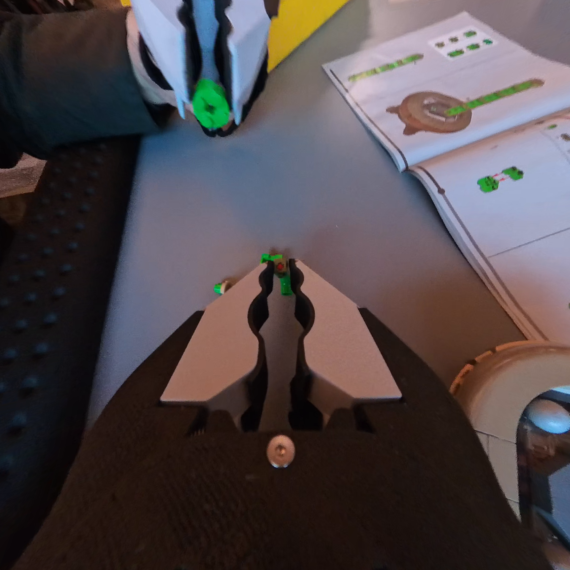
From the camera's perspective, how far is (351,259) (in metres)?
0.175

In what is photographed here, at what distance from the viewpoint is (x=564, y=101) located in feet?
0.641

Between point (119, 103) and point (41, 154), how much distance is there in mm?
146

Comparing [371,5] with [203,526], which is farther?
[371,5]

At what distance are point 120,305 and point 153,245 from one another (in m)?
0.057

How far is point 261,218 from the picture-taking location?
0.675 ft

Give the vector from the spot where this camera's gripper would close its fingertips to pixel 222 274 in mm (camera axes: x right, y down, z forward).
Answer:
(-48, 5, 36)

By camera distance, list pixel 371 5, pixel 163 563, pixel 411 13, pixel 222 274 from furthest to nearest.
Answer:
pixel 371 5
pixel 411 13
pixel 222 274
pixel 163 563

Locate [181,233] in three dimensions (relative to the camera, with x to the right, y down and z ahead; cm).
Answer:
(-9.2, -4.6, 21.3)

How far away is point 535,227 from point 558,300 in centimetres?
5.0

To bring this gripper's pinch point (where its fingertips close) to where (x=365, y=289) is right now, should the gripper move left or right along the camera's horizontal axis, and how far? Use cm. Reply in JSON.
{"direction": "right", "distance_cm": 5.7}

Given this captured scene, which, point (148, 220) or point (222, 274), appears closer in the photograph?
point (222, 274)

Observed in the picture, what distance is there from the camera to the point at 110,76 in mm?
223

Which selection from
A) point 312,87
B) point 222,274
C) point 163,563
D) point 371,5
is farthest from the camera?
point 371,5

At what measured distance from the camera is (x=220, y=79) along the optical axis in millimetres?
179

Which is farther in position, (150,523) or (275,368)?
(275,368)

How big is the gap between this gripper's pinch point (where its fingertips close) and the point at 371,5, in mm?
423

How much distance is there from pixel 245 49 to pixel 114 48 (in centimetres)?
19.9

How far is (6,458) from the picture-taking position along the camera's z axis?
0.136m

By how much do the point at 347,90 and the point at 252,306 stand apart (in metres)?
0.281

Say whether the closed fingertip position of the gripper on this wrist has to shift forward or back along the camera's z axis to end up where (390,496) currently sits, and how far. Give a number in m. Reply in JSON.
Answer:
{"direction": "back", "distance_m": 0.109}

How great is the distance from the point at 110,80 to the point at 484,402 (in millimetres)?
359

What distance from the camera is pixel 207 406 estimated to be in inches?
2.48

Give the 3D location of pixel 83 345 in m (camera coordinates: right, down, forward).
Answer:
(-0.143, 0.043, 0.170)

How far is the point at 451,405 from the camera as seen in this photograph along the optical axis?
62 mm

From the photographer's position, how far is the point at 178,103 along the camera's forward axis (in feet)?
0.488

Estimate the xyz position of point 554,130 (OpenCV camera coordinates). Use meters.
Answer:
(0.194, -0.112, 0.172)
